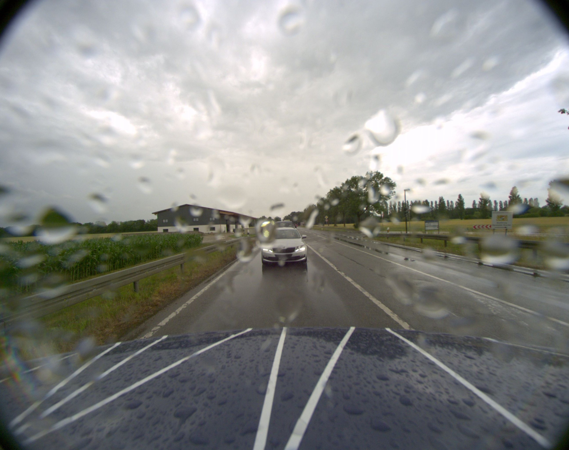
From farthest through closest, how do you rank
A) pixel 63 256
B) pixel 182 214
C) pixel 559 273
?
pixel 182 214
pixel 63 256
pixel 559 273

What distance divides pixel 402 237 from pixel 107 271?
19.5m

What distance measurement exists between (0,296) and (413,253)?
20975 mm

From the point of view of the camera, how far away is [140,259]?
1420 centimetres

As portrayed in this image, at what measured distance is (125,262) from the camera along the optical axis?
13.1 m

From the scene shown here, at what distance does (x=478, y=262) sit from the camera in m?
7.94

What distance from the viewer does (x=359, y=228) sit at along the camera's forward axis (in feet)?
151

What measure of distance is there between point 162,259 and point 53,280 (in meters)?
6.61

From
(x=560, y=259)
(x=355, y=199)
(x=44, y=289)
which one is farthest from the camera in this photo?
(x=355, y=199)

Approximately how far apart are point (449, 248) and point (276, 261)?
427 inches

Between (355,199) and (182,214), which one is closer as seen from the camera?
(355,199)

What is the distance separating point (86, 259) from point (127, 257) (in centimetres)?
267

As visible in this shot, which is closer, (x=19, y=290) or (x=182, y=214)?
(x=19, y=290)

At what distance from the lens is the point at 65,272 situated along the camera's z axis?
9.43 meters

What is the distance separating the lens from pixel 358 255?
1003 centimetres

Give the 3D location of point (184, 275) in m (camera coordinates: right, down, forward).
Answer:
(-3.27, 1.56, 6.43)

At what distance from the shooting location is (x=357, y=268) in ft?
23.3

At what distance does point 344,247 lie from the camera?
42.7 feet

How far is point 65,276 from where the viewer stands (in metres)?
9.47

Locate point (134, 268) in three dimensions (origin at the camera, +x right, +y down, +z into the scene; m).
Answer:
(-9.23, 2.50, 12.20)

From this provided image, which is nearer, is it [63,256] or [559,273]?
[559,273]

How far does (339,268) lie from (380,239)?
11.8m

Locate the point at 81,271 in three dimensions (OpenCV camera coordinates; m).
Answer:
(-10.51, 2.26, 10.31)
